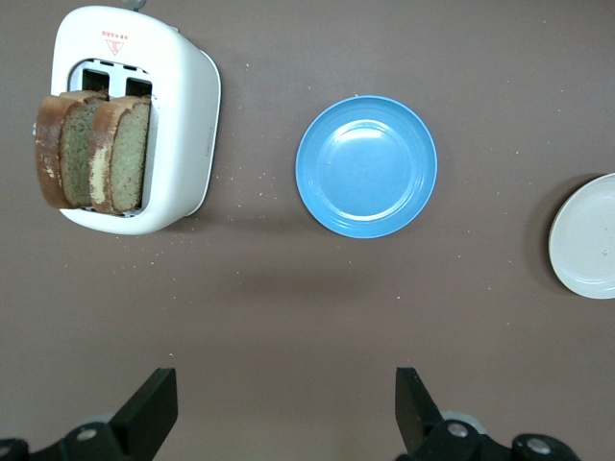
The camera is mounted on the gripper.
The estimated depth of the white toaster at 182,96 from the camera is 37.4 centimetres.
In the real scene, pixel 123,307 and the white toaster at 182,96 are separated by 37.1 centimetres, point to point.
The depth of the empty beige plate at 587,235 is 57.3 centimetres.
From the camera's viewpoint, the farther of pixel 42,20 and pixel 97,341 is pixel 97,341.
